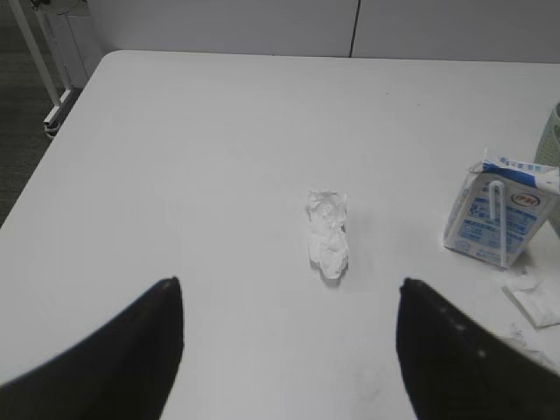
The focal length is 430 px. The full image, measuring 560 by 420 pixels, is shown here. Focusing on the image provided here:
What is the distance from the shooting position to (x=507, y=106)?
621mm

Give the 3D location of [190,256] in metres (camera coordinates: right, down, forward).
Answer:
(-0.091, 0.058, 0.424)

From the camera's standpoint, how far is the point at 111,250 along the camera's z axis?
1.395 ft

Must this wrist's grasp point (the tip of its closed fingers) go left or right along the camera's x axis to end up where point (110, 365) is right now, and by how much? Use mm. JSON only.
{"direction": "left", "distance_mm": 33}

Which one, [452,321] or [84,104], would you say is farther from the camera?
[84,104]

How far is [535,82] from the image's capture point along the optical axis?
2.194ft

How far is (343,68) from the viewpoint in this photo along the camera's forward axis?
675mm

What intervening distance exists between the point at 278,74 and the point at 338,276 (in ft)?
1.212

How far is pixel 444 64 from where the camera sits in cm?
69.4

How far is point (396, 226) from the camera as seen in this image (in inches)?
18.14

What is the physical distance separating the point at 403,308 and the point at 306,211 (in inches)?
14.04

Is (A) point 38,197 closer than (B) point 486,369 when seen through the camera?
No

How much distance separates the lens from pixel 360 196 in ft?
1.604

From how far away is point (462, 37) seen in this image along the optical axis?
0.671 m

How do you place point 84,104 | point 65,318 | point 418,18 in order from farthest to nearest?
1. point 418,18
2. point 84,104
3. point 65,318

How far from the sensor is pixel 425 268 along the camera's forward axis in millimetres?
425

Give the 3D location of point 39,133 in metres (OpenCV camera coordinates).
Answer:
(-0.839, -0.223, 1.496)

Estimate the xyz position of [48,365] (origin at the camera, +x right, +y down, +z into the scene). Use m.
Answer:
(-0.042, 0.030, 0.077)

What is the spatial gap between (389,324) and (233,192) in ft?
0.714

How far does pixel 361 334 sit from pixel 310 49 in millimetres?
472

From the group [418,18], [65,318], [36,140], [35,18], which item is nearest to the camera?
[65,318]

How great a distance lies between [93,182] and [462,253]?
406 millimetres

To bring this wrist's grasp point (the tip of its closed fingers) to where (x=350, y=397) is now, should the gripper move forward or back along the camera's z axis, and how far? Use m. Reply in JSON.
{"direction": "forward", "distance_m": 0.221}

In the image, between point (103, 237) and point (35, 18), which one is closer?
point (103, 237)

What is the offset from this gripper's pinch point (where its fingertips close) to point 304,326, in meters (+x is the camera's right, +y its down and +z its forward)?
(0.017, 0.081, 0.259)

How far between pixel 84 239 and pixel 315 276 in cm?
23.3

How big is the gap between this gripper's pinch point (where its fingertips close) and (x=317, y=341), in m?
0.268
